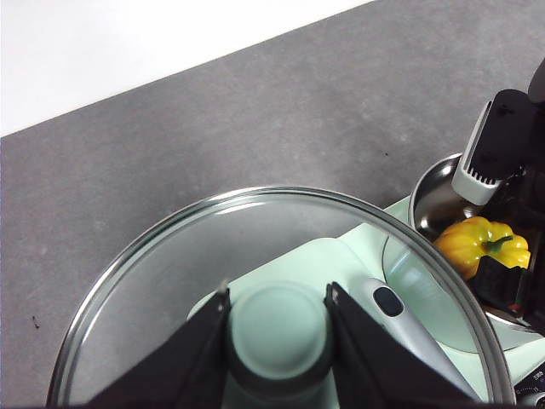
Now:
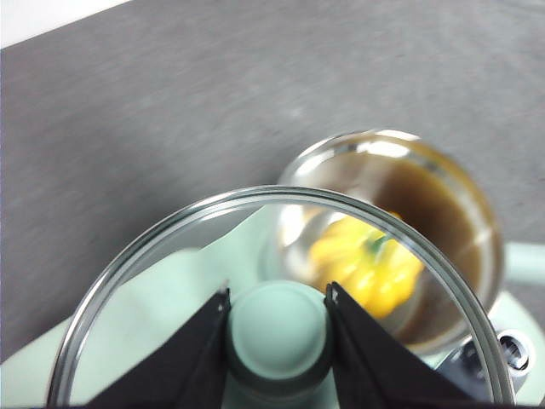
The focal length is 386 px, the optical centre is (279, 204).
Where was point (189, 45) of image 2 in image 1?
[311, 79]
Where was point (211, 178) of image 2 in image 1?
[330, 188]
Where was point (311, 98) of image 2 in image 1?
[417, 126]
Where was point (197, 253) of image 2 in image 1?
[331, 244]
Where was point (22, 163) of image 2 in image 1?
[183, 166]
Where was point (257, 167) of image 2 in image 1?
[370, 182]
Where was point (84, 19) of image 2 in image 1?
[228, 56]
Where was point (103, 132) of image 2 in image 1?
[244, 146]
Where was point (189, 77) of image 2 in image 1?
[311, 105]
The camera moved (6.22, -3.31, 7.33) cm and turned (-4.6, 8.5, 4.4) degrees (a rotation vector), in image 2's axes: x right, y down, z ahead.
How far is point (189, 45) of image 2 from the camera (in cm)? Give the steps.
Same point in image 1: (311, 79)
Lens distortion: small
Corrected for the turn = (311, 79) rotated by (4.6, -8.5, -4.4) degrees = (243, 44)
Disparity in x = 243 - 189 = 54 px
Pixels from centre = 243 - 279 = -36 px
Depth = (focal length * move right - pixels from centre * move ahead) / disparity = (386 * 6.22 - (-36) * 7.33) / 54 = (2400.92 - (-263.88)) / 54 = 2664.8 / 54 = 49.3 cm
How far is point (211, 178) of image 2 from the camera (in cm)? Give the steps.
Same point in image 1: (330, 188)
Lens distortion: small
Corrected for the turn = (330, 188) rotated by (4.6, -8.5, -4.4) degrees = (270, 155)
Disparity in x = 270 - 211 = 59 px
Pixels from centre = 270 - 279 = -9 px
Depth = (focal length * move right - pixels from centre * move ahead) / disparity = (386 * 6.22 - (-9) * 7.33) / 59 = (2400.92 - (-65.97)) / 59 = 2466.89 / 59 = 41.8 cm
